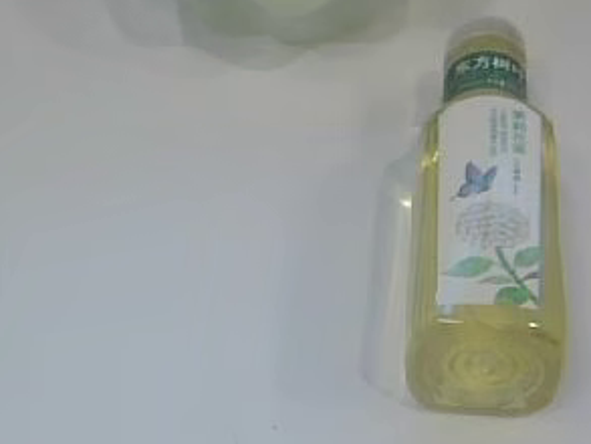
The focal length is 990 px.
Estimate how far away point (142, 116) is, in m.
0.524
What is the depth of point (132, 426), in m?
0.406
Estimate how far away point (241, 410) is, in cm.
40.9
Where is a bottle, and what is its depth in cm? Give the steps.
Pixel: (489, 305)
Opposite edges: (416, 213), (557, 220)
Size in pixels = √((557 − 416)² + (220 − 213)²) = 141 px
Actual size ≈ 5.6 cm
Depth = focal length × actual size / size in pixels = 990 × 5.6 / 141 = 39.3 cm
